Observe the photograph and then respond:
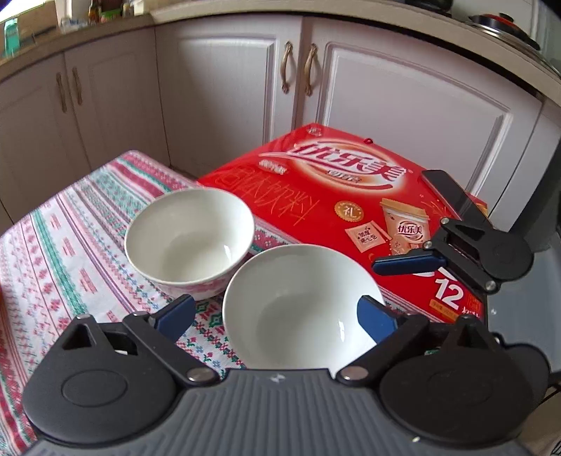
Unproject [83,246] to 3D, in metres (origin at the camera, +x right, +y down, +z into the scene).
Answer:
(-0.229, 0.013, 0.246)

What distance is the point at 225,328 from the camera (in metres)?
0.149

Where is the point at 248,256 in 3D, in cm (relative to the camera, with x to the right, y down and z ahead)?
(-2.9, 2.0, 25.7)

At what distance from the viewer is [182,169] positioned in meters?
1.132

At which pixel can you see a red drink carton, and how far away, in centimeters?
(344, 196), 35.6 centimeters

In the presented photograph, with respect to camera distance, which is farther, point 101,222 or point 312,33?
point 312,33

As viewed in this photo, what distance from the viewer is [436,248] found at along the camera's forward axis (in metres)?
0.166

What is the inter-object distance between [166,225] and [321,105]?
0.546 meters

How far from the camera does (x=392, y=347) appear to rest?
0.071 m

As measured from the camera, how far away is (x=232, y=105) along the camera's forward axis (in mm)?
746

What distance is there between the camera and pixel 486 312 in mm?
110

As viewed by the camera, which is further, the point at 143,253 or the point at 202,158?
the point at 202,158

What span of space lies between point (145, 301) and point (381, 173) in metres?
0.395

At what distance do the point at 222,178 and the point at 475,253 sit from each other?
0.324m

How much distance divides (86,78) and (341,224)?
93.4cm

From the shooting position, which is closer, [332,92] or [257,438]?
[257,438]

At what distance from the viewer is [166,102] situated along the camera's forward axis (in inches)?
36.00

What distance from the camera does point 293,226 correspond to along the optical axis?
1.010 feet
